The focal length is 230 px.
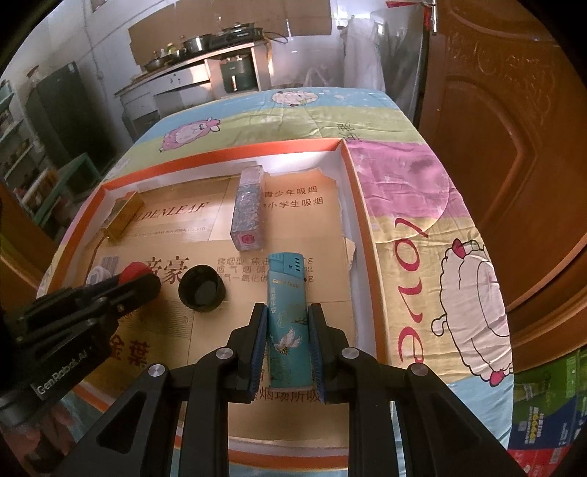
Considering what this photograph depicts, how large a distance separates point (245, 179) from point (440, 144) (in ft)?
2.558

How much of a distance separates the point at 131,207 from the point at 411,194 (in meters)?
0.286

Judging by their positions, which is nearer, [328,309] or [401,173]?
[328,309]

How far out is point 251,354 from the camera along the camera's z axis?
0.260ft

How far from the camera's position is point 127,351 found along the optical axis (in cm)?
12.5

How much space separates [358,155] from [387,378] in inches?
8.54

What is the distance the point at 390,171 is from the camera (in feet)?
0.659

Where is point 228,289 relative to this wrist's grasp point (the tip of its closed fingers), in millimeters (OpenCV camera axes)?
(-42, -11, 15)

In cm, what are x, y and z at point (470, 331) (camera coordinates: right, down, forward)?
(12.1, 5.4, 10.9)

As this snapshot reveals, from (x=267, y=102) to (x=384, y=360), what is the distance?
0.421m

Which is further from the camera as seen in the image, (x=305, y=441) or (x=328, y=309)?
(x=328, y=309)

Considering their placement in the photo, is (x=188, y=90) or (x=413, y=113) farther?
(x=188, y=90)

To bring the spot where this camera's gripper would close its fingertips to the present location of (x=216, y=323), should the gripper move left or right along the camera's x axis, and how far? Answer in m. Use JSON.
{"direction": "left", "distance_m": 0.047}

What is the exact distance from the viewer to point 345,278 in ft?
0.459

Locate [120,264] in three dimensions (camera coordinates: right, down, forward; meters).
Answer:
(-0.156, 0.012, 0.166)

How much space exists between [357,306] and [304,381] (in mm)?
55

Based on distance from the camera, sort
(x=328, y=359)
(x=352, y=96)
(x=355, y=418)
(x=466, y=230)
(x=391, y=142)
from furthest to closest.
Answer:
(x=352, y=96), (x=391, y=142), (x=466, y=230), (x=328, y=359), (x=355, y=418)

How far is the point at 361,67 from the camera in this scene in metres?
0.856

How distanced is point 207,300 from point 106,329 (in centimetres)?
6.8

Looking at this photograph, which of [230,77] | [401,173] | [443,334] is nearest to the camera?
[443,334]

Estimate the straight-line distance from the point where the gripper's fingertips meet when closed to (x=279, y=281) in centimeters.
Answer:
2.0

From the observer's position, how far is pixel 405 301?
0.426 ft

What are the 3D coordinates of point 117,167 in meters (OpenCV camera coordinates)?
(-0.321, -0.156, 0.311)

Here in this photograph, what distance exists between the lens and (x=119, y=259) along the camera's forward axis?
170mm

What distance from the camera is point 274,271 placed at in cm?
13.5

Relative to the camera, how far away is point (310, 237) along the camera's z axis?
6.28 inches

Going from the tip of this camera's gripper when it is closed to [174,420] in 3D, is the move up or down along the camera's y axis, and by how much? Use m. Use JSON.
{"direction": "down", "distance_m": 0.024}
